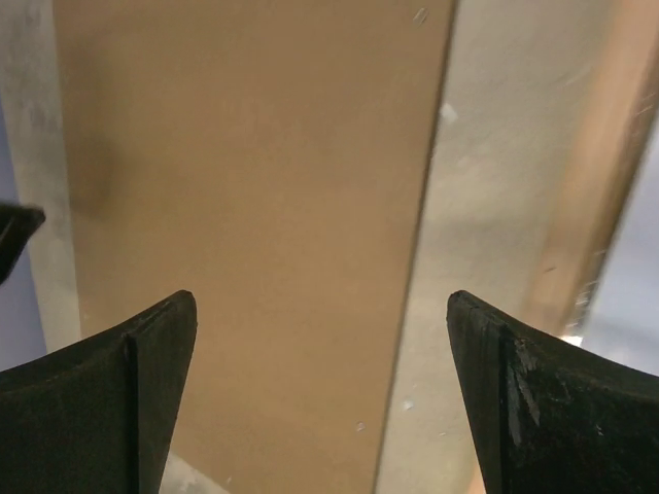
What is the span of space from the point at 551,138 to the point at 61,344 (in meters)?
0.468

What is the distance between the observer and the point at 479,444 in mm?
120

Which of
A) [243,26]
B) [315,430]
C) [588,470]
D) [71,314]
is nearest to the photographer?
[588,470]

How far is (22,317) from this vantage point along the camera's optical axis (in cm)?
47.0

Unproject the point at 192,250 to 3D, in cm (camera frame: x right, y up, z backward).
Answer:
(-9.4, -0.3, -30.4)

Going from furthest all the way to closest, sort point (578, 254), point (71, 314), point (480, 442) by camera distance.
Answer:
point (71, 314) → point (578, 254) → point (480, 442)

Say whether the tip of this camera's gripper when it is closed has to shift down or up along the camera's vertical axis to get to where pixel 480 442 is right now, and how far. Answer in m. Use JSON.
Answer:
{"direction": "down", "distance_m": 0.034}

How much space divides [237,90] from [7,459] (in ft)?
0.744

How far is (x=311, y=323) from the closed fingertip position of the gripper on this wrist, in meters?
0.116

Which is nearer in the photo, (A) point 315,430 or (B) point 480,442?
(B) point 480,442

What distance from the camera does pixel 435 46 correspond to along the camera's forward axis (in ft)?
0.630

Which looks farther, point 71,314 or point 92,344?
point 71,314

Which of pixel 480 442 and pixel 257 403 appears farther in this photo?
pixel 257 403

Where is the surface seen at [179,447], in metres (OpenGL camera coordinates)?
(-0.125, -0.167, -0.367)

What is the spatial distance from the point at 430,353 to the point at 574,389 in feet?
0.504

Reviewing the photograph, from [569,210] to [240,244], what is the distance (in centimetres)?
18.2

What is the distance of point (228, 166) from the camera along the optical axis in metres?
0.270

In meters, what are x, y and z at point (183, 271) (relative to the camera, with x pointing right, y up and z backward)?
(-0.102, -0.017, -0.313)

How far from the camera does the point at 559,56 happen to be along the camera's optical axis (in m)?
0.169

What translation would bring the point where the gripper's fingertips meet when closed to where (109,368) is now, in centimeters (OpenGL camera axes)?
(-4.2, -0.7, 6.1)

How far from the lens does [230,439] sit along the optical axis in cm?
32.8

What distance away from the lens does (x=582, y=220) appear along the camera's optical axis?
0.176 meters

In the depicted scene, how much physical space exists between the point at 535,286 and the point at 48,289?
0.436 meters

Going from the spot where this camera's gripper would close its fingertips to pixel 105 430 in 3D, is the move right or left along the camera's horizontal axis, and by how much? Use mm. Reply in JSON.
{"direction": "left", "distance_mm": 42}

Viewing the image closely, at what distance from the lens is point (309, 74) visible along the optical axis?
0.227m

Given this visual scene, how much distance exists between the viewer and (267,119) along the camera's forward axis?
0.247m

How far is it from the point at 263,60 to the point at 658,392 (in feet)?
0.751
